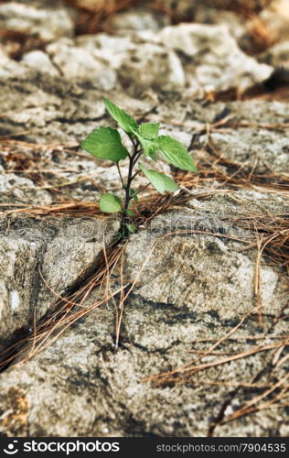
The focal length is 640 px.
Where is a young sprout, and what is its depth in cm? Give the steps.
Pixel: (140, 148)
Opposite edges: (123, 110), (134, 229)
Size in pixels = √((134 − 123)² + (229 − 110)²) = 120 px
Real size ≈ 10.9 cm
Depth = focal length × real size / size in pixels = 640 × 10.9 / 120 = 58.1 cm
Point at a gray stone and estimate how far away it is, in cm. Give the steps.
Pixel: (211, 57)
Opposite edges: (144, 32), (261, 81)
Size in pixels = √((261 − 144)² + (81 − 32)²) = 127 px
Real size ≈ 20.0 cm
Depth = focal length × real size / size in pixels = 640 × 20.0 / 127 = 100.8 cm
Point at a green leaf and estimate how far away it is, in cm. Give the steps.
Pixel: (105, 144)
Opposite edges: (87, 137), (127, 152)
Size in pixels = √((127 − 87)² + (152 − 137)²) = 43 px
Real size ≈ 3.9 cm
Depth = focal length × real size / size in pixels = 640 × 3.9 / 43 = 58.0 cm
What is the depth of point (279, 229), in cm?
60.6
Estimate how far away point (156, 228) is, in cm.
61.7
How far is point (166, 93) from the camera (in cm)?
91.1
